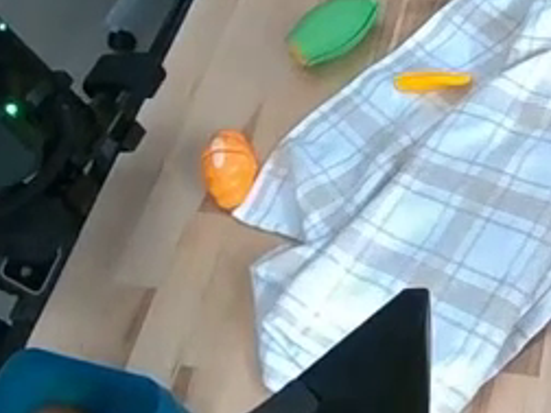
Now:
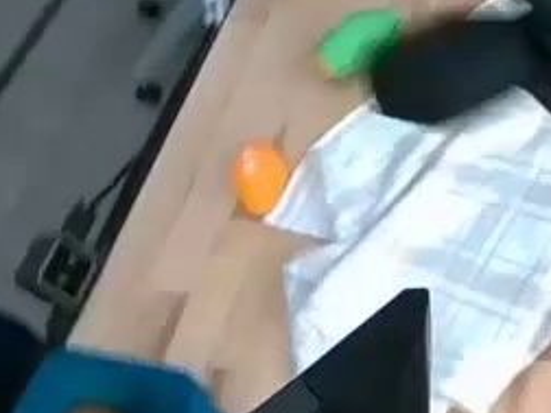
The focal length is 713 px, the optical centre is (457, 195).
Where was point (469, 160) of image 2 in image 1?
[442, 162]
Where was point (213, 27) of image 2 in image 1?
[184, 0]
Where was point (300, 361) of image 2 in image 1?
[268, 366]
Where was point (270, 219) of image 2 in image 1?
[238, 214]
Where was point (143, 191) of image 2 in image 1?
[109, 177]
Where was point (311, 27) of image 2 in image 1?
[284, 8]
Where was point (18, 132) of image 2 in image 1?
out of view
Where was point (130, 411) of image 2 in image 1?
out of view
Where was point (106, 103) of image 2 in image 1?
[75, 53]
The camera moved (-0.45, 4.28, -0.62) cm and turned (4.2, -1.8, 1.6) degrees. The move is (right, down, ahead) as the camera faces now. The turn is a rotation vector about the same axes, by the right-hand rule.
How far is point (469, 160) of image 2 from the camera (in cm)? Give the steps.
In image 1: (442, 162)
Lens distortion: small
Corrected for the turn = (442, 162) rotated by (-4.2, 1.8, -1.6) degrees = (464, 214)
Shift in y = 214 − 160 = 54 px
Pixels from centre = 214 − 195 = 19 px
Depth = (focal length × move down − pixels from centre × move ahead) ÷ shift = (713 × 4.28 − 19 × (-0.62)) ÷ 54 = (3051.64 − (-11.78)) ÷ 54 = 3063.42 ÷ 54 = 56.7 cm
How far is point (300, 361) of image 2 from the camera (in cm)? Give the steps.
In image 1: (268, 366)
Lens distortion: small
Corrected for the turn = (268, 366) rotated by (-4.2, 1.8, -1.6) degrees = (294, 426)
Shift in y = 426 − 361 = 65 px
Pixels from centre = 426 − 195 = 231 px
Depth = (focal length × move down − pixels from centre × move ahead) ÷ shift = (713 × 4.28 − 231 × (-0.62)) ÷ 65 = (3051.64 − (-143.22)) ÷ 65 = 3194.86 ÷ 65 = 49.2 cm
